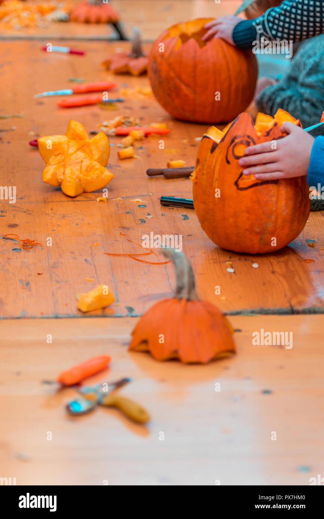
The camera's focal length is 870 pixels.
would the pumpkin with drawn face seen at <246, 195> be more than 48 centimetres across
No

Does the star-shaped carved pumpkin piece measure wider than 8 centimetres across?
Yes

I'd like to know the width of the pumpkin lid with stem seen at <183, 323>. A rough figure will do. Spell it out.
Sixteen centimetres

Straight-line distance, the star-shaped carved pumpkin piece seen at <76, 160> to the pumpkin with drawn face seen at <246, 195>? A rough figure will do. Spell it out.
Forty-two centimetres

